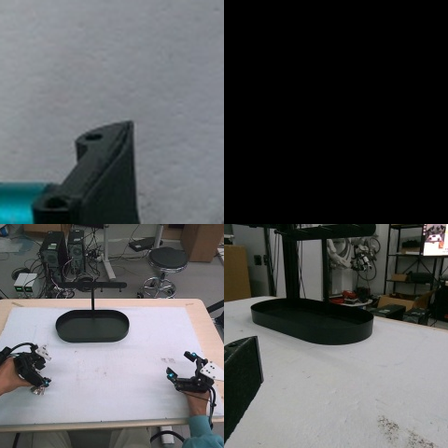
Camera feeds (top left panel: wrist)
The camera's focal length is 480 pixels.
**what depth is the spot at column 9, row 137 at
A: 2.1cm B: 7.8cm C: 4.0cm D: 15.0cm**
D

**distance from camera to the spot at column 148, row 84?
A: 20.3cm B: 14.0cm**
B

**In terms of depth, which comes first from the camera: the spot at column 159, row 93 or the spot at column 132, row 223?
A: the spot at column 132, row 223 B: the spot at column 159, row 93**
A

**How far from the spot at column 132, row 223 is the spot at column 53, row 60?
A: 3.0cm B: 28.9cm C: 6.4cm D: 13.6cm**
C

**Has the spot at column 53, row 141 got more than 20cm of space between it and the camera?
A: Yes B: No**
B

